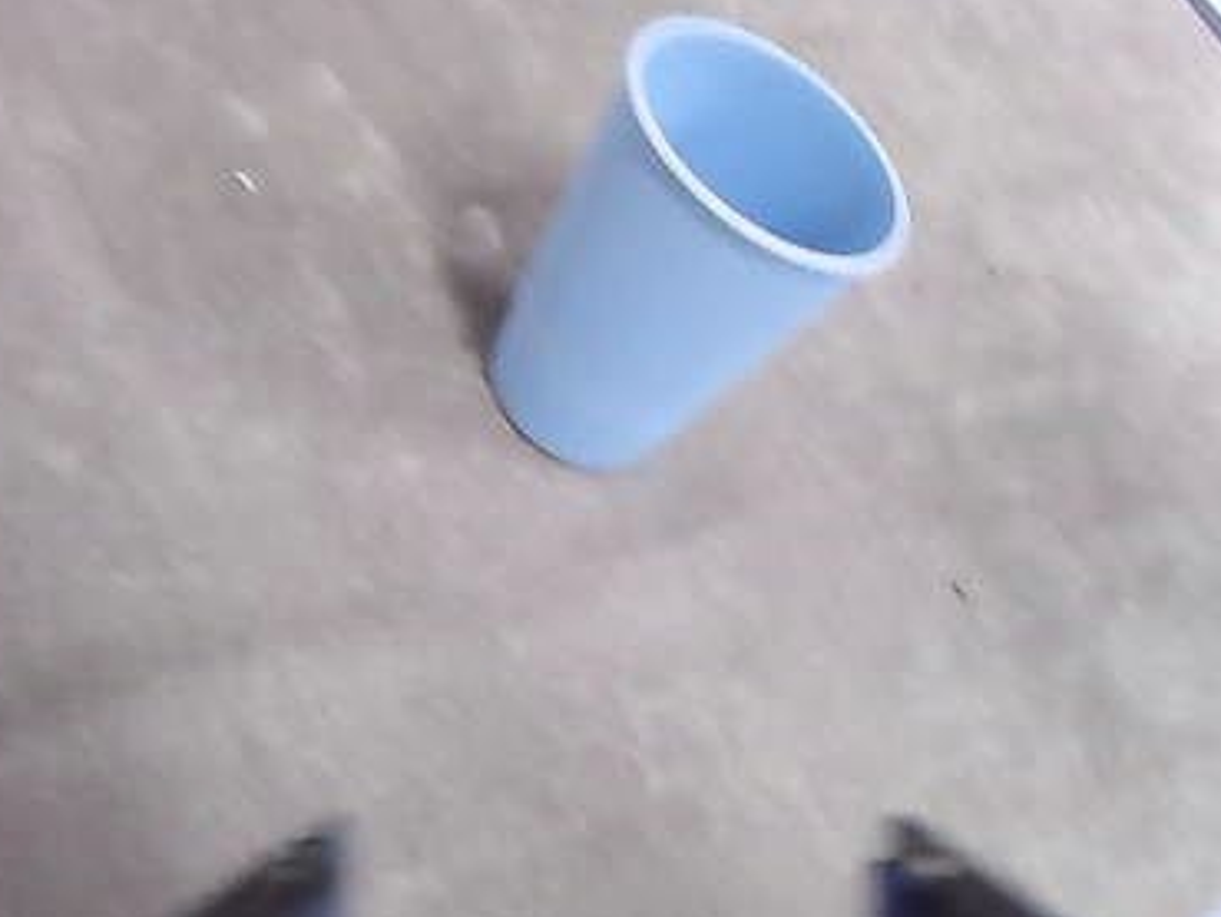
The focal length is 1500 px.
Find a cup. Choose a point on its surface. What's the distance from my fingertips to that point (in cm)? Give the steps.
Where the fingertips would meet: at (610, 872), depth ≈ 13.3 cm
Cup: at (620, 365), depth ≈ 39.6 cm
Ahead = object depth − fingertip depth = 39.6 − 13.3 = 26.3 cm
Right of the fingertips ≈ 0.3 cm
Down from the fingertips ≈ -8.1 cm
Distance = √(ahead² + right² + down²) = √(26.3² + 0.3² + (-8.1)²) = 27.5 cm
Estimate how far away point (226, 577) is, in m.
0.357
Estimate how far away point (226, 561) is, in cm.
36.0
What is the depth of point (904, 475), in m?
0.515
